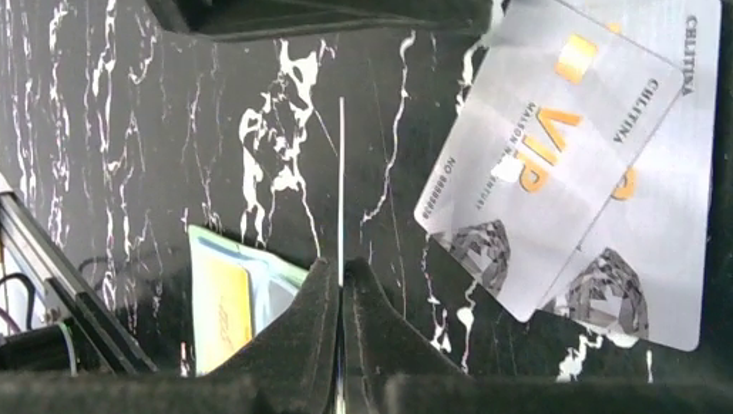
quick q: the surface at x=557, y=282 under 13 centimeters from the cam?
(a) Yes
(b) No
b
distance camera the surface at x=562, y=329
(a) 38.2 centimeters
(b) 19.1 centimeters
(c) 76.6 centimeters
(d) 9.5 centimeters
b
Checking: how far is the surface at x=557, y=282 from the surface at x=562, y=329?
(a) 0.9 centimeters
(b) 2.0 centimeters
b
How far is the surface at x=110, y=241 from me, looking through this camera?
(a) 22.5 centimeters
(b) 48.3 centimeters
b
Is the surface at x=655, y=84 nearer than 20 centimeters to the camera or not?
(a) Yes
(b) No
a
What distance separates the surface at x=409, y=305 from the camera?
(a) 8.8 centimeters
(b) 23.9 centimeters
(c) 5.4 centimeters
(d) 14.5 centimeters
b
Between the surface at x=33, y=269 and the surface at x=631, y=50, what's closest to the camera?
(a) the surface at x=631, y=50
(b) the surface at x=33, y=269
a
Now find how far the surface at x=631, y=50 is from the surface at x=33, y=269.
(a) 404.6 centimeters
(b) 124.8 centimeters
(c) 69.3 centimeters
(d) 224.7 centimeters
c
